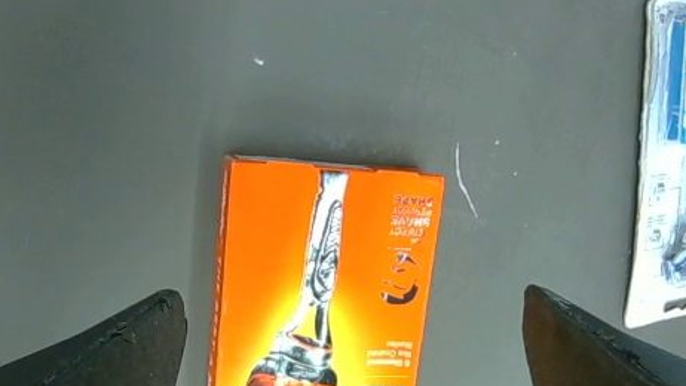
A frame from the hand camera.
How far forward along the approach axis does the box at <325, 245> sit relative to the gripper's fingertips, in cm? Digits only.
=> 7.8
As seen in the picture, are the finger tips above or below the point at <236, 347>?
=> above
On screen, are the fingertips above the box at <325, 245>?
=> no
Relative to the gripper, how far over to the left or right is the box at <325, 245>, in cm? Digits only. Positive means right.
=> -1.1
